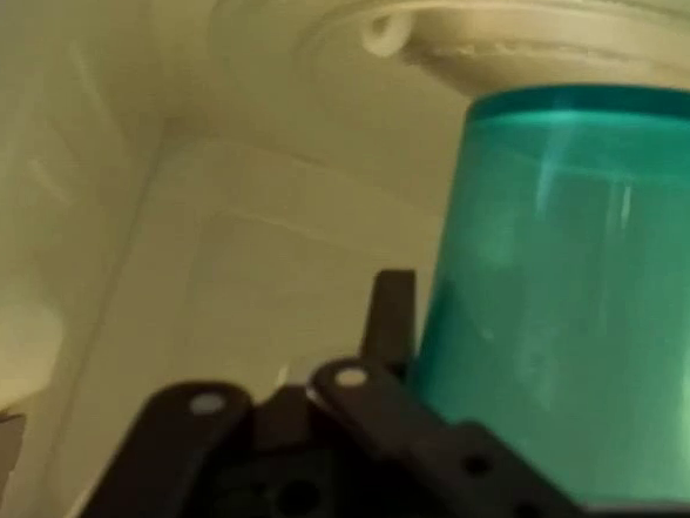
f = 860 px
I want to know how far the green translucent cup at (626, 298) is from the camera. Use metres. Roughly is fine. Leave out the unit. 0.14
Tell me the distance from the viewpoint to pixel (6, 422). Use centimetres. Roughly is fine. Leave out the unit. 25
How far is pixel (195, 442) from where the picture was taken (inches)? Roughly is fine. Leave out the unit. 4
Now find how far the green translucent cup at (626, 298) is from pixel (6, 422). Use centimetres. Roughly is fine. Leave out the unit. 18
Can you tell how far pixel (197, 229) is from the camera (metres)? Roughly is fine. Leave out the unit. 0.39
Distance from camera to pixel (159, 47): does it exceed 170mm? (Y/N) Y
